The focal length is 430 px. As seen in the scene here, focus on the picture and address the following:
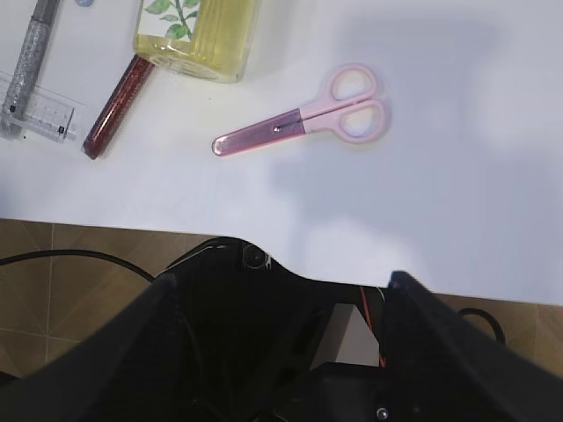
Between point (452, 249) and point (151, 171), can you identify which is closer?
point (452, 249)

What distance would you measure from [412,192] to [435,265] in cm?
4.9

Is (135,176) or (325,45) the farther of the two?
(135,176)

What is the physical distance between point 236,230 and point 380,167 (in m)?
0.111

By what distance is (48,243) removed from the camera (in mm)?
1268

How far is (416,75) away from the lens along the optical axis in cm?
28.2

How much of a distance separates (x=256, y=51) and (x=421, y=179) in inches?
5.75

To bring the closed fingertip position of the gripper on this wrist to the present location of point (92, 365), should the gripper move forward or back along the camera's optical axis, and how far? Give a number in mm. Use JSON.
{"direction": "back", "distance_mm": 46}

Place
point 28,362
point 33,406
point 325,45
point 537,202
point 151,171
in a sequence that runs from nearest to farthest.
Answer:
point 33,406 → point 537,202 → point 325,45 → point 151,171 → point 28,362

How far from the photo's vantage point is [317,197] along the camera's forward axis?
0.298m

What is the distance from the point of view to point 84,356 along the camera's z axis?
0.078 meters

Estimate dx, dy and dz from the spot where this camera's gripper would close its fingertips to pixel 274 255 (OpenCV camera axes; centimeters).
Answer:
(-0.5, 1.8, 18.4)

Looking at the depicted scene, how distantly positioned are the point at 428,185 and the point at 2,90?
0.349 m

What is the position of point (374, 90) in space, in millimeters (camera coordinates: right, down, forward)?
(60, -68, 283)

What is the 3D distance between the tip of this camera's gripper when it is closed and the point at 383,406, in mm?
182

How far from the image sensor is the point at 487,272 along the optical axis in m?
0.271

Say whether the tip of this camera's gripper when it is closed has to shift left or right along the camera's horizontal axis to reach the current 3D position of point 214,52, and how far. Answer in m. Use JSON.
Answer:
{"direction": "left", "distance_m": 0.041}

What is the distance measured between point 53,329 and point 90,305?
0.152 m

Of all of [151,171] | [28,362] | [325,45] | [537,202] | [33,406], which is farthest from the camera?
[28,362]

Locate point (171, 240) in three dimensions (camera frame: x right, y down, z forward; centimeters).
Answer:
(-30.3, 12.4, 116.6)

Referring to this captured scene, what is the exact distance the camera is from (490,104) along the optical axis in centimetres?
27.1

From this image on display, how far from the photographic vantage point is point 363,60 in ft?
0.953

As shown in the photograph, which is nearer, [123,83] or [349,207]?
[349,207]

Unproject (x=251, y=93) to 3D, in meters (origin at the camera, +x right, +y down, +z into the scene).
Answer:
(-0.023, -0.072, 0.310)

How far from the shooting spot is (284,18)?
30.4 centimetres

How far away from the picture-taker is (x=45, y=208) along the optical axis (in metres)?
0.354

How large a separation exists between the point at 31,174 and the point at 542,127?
1.237 feet
